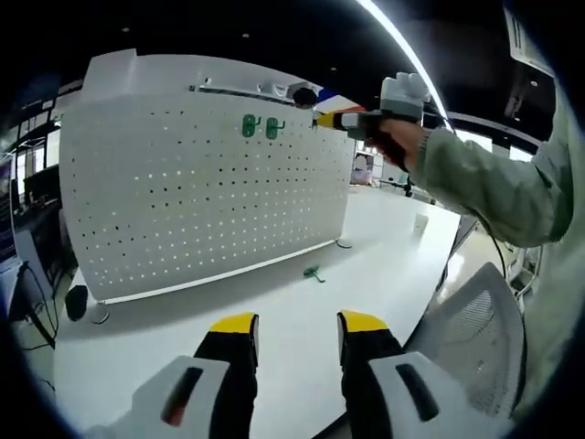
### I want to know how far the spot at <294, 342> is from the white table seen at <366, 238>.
50.7 cm

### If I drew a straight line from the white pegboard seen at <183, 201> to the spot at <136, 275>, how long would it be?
17.4 cm

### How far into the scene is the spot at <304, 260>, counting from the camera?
50.4 cm

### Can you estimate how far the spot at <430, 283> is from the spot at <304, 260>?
36.2 cm

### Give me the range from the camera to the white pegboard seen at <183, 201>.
29.3 cm

